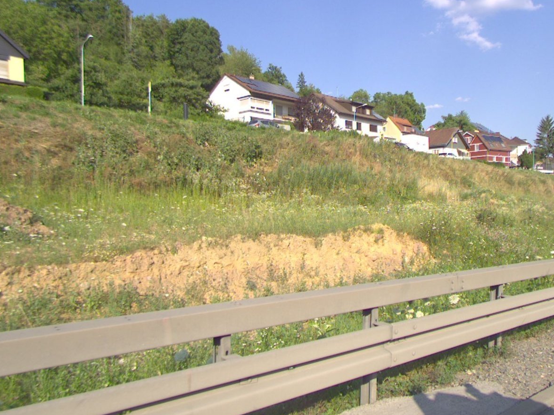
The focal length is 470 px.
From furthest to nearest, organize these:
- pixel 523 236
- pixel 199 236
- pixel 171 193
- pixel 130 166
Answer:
pixel 130 166, pixel 171 193, pixel 523 236, pixel 199 236

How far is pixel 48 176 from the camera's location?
59.8 ft

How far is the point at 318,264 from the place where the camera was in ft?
34.2

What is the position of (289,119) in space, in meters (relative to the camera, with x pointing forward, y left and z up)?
(59.43, -1.69, 10.73)

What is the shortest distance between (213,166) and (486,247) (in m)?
14.5

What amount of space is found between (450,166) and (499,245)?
40760 mm

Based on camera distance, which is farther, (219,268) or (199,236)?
(199,236)

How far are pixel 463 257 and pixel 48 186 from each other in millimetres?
15063

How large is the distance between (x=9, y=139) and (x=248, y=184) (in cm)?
1050

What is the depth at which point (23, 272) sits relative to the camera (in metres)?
7.21

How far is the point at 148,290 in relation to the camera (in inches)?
296

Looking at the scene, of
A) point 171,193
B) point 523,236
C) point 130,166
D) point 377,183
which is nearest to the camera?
point 523,236

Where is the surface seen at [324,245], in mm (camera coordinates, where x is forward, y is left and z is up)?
(10904, -1125, -852)

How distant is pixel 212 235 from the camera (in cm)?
978

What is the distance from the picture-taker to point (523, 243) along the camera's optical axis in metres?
12.9

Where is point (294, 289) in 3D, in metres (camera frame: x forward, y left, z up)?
(8.92, -0.36, -1.51)

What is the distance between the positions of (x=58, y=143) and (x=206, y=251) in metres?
15.8

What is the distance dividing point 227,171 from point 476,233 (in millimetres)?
14782

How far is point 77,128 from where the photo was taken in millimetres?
24451

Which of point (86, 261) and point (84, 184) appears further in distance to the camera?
point (84, 184)

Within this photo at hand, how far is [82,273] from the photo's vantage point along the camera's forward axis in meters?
7.56

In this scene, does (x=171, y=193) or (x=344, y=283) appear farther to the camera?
(x=171, y=193)

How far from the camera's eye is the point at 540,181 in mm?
69550
